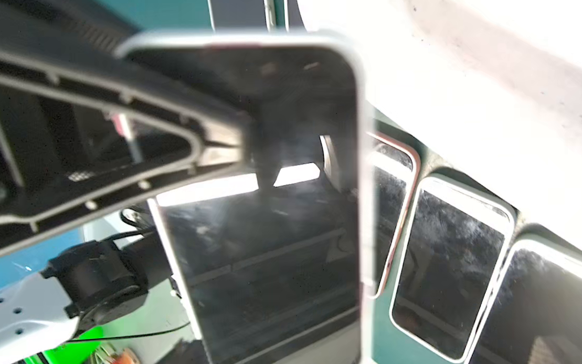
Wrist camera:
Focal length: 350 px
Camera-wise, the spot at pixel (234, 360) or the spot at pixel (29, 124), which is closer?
the spot at pixel (29, 124)
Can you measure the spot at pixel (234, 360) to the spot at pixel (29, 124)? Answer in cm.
approx. 10.6 cm
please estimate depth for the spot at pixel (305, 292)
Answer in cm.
approx. 13.8 cm
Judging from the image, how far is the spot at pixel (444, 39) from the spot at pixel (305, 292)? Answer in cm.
approx. 18.3 cm
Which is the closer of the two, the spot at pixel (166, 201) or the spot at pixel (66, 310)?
the spot at pixel (166, 201)
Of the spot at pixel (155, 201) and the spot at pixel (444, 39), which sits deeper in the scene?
the spot at pixel (444, 39)
